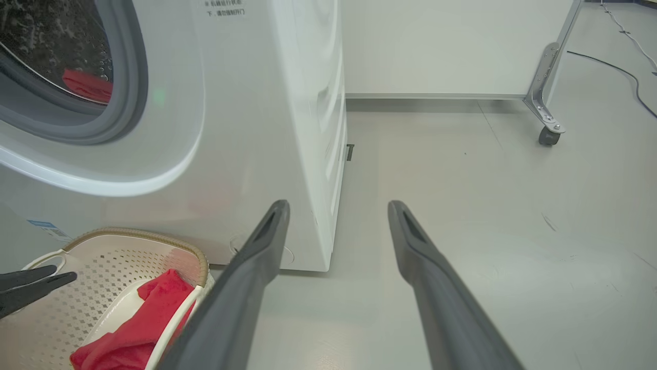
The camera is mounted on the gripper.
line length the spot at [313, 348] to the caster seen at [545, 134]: 762 mm
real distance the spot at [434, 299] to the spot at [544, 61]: 885 mm
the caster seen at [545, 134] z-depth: 657 mm
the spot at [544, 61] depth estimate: 656 mm
